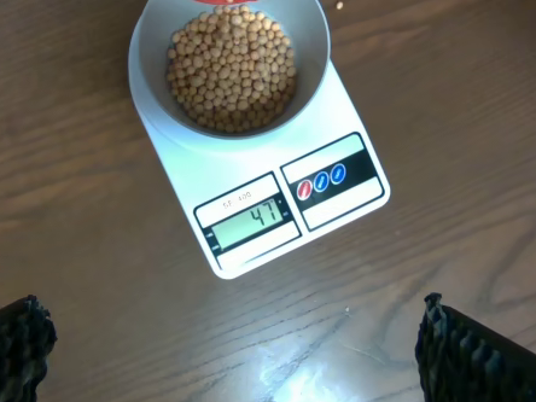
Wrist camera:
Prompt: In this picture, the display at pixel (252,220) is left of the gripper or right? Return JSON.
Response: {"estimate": "right"}

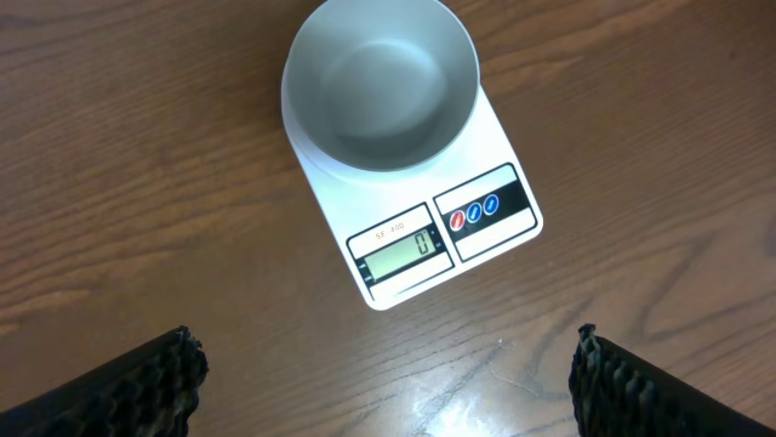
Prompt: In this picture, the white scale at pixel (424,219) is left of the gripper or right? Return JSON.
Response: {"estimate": "right"}

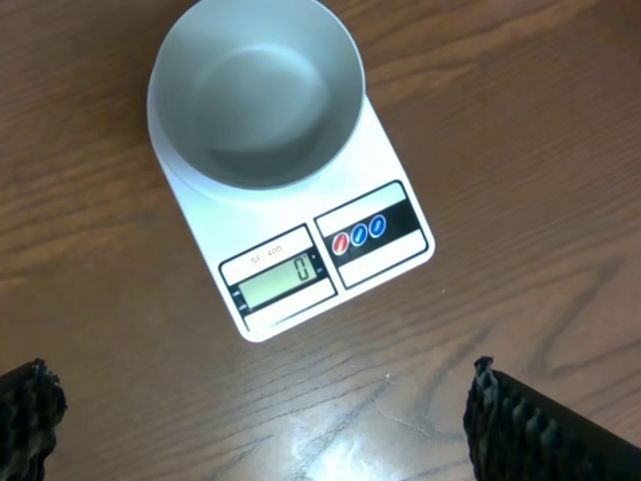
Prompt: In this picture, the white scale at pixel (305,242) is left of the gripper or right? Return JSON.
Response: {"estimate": "right"}

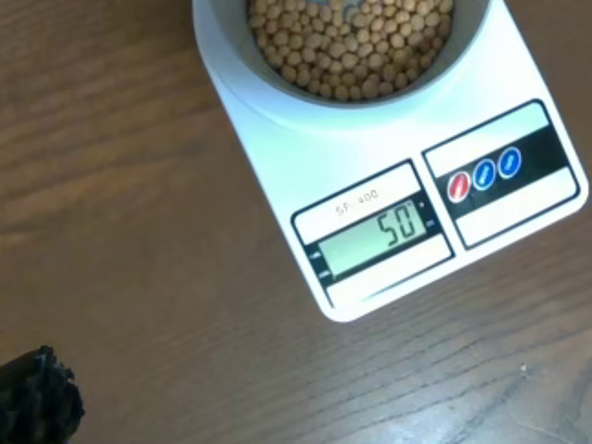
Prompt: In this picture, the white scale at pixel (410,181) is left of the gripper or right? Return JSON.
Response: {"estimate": "right"}

